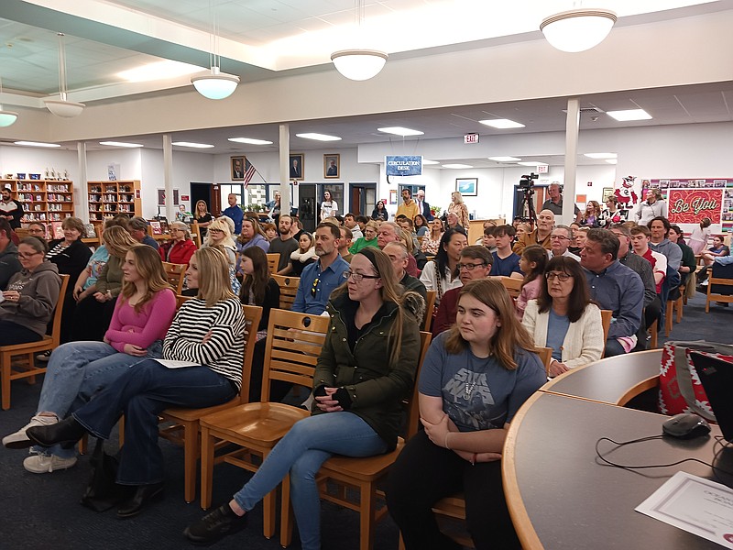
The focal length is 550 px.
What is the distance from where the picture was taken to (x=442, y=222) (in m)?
8.41

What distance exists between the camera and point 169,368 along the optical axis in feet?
8.83

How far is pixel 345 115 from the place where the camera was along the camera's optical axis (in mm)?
7984

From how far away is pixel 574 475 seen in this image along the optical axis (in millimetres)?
1323

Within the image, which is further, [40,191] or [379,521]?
[40,191]

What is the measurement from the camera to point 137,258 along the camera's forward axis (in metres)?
3.13

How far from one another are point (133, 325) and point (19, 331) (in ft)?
4.59

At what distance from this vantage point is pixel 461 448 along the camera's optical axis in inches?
77.3

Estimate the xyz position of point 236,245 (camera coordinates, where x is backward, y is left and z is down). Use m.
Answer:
(-7.07, 1.67, -0.38)

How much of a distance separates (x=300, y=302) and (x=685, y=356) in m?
2.70

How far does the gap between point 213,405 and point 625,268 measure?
2.76m

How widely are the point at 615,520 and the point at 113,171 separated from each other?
18.3 metres

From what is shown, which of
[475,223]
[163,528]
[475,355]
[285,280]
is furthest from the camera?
[475,223]

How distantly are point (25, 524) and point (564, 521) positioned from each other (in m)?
2.52

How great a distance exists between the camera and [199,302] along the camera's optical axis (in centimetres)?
293

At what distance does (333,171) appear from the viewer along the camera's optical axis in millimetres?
16312

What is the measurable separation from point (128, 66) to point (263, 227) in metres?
4.03

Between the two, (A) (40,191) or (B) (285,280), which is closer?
(B) (285,280)

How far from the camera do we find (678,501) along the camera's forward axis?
4.01ft

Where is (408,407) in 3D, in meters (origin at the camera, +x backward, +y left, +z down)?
(-2.46, -0.19, 0.60)

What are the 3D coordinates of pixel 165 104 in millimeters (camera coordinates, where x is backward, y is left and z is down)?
(-10328, 3794, -3224)

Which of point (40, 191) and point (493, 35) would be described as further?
point (40, 191)

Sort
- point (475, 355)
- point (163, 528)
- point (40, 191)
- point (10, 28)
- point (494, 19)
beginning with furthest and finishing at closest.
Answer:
1. point (40, 191)
2. point (10, 28)
3. point (494, 19)
4. point (163, 528)
5. point (475, 355)
